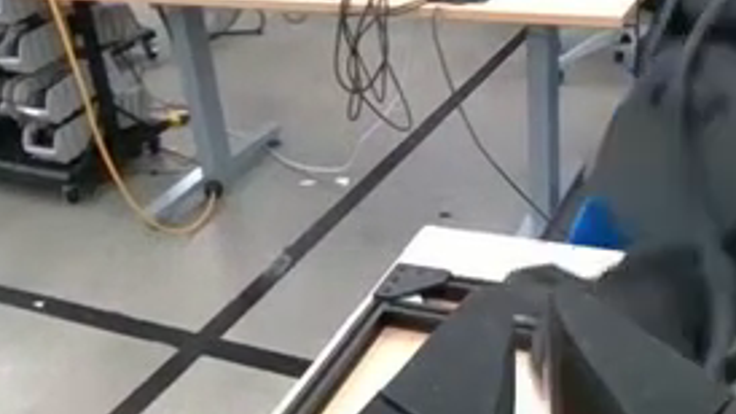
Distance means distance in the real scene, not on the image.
A straight line from the spot at pixel 632,135 to the spot at pixel 60,294 would be 8.5 ft long.
The distance from the camera to the spot at pixel 632,135 is 1.2 ft.
The spot at pixel 490,361 sits 0.3 ft from the camera.
